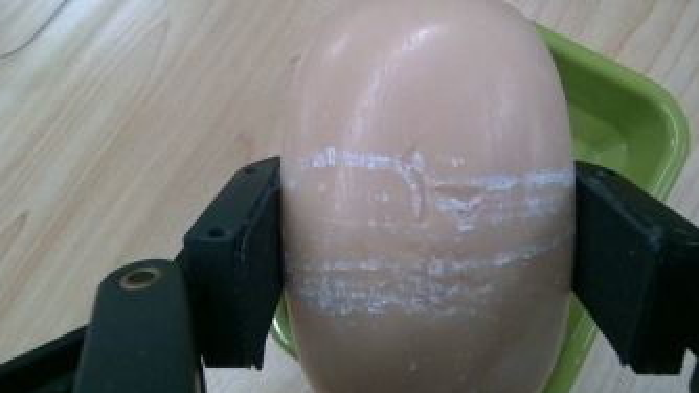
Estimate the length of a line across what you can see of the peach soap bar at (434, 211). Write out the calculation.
True span: about 5.4 cm
Edge pixels: (281, 211), (574, 211)
Span in pixels = 574 - 281 = 293 px
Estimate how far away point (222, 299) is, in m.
0.070
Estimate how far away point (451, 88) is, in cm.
7.6
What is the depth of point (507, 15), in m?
0.085
